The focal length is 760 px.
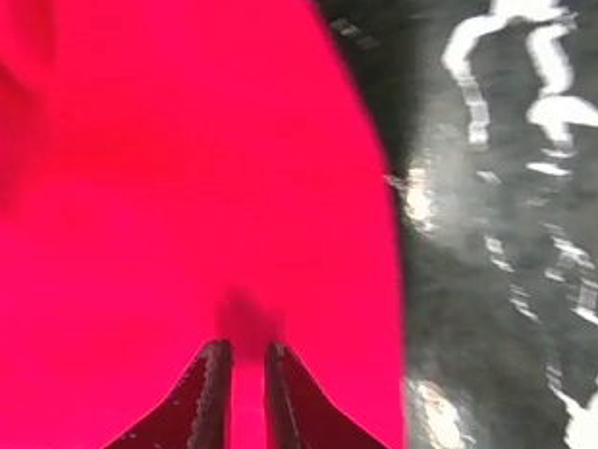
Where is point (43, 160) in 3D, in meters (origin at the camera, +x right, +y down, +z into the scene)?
(-0.050, -0.012, 0.144)

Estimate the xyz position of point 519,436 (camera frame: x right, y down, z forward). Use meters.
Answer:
(0.049, 0.047, 0.168)

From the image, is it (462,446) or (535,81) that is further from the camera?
(462,446)

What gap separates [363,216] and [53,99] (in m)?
0.064

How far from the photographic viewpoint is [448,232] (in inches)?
6.11

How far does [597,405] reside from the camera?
165mm

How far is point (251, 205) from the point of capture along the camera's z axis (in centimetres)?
14.7

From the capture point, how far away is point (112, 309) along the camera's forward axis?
6.00 inches

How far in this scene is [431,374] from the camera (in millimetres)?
164

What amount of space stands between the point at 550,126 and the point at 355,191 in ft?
0.128

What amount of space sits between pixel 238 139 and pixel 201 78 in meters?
0.013

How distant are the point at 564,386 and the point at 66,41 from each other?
0.124 meters

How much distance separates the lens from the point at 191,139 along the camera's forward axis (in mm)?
143

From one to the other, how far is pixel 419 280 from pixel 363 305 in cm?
1.4

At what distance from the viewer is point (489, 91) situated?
0.482 feet

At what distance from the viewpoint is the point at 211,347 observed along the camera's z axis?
5.47 inches

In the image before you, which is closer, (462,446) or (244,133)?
(244,133)

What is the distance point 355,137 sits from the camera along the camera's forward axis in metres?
0.147

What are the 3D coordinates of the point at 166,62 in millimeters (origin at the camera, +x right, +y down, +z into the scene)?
(-24, -30, 138)

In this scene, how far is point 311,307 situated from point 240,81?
1.83 inches
